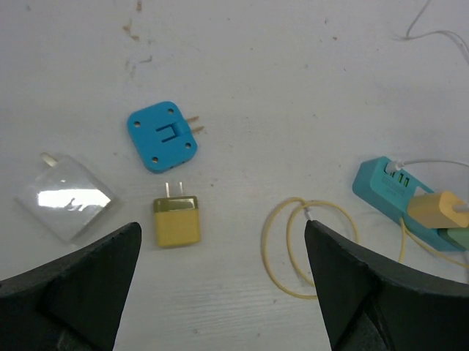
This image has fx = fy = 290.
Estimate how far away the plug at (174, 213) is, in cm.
26.3
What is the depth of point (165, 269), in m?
0.273
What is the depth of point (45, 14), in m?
0.285
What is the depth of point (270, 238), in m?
0.309
